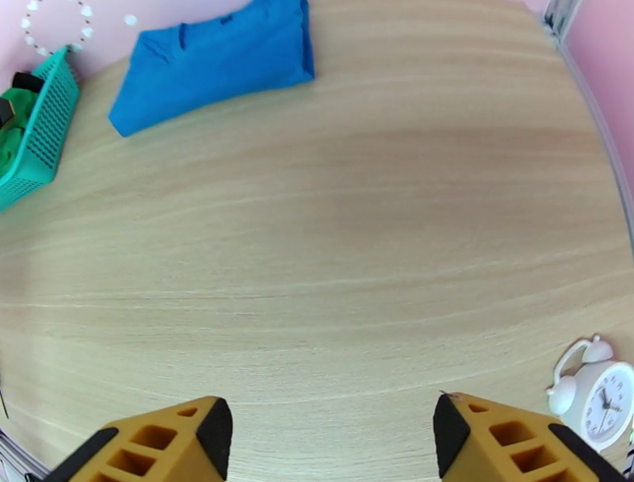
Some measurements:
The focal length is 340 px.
Distance to the point at (234,196) exceeds distance to the white alarm clock @ (590,392) by how much in centimetres?
Answer:
12.6 cm
how about the blue shirt @ (214,63), is it farther than 50 cm from the camera
(yes/no)
Answer:
no
Length of the straight line joining the blue shirt @ (214,63) and the white alarm clock @ (590,392) in centimetres?
Answer:
49.6 cm
Distance from camera: which is greater, the point at (299,310) or the point at (463,441)?
Answer:
the point at (299,310)
